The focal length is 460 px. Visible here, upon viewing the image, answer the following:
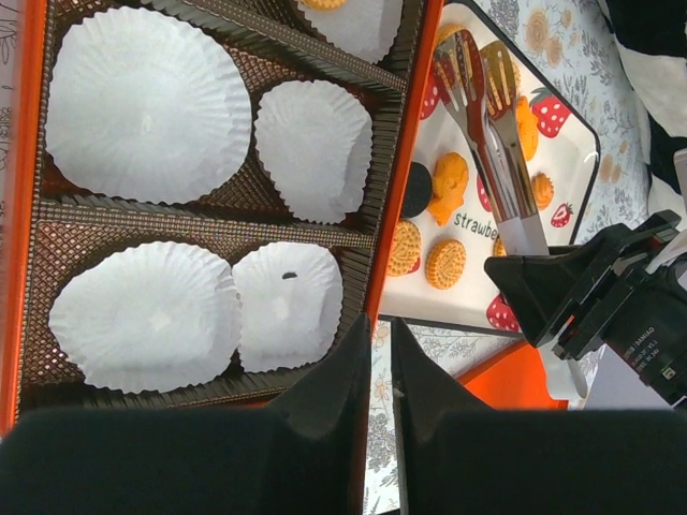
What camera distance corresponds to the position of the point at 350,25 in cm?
30.1

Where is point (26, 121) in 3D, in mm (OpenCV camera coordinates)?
(-118, -51, 184)

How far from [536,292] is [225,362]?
207 millimetres

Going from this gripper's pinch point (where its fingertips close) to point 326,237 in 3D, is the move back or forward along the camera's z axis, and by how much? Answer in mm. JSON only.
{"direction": "forward", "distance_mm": 147}

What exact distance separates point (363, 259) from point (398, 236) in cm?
6.4

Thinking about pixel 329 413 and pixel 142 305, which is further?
pixel 142 305

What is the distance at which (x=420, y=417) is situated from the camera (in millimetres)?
68

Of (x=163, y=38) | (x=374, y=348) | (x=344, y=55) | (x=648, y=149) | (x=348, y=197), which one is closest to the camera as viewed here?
(x=163, y=38)

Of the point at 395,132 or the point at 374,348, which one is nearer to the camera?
the point at 395,132

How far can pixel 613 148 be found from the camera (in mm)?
611

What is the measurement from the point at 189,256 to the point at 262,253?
1.88 inches

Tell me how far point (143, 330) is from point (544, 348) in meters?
0.252

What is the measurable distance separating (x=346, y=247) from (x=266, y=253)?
0.058 metres

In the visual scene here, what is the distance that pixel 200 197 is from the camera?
0.274m

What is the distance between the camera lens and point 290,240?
0.281 metres

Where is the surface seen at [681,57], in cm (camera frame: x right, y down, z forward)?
(33.8, -20.1, 42.9)

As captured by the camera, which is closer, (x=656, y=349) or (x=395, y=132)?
(x=656, y=349)

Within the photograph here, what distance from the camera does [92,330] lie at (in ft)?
0.845

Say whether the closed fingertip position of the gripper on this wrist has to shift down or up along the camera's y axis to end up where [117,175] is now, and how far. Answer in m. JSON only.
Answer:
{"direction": "up", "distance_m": 0.062}

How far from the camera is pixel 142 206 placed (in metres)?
0.234

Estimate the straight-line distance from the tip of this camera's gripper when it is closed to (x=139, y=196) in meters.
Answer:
0.163

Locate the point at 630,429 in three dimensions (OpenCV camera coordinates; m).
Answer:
(0.020, 0.012, 0.030)

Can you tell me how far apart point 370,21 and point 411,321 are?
0.244 meters

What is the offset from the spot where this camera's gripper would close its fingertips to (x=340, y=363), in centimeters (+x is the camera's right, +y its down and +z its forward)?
(-1.3, 0.3, -4.6)

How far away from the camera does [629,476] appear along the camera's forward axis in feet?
0.093

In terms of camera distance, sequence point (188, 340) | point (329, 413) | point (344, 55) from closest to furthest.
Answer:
point (329, 413), point (344, 55), point (188, 340)

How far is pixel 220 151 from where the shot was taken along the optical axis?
270 mm
